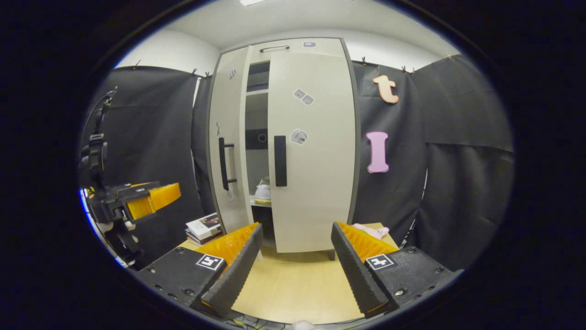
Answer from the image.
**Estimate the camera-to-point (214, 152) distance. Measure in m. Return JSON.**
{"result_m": 0.437}

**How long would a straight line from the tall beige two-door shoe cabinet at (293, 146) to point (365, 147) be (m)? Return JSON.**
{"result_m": 0.699}

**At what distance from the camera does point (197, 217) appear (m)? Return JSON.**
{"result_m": 1.024}

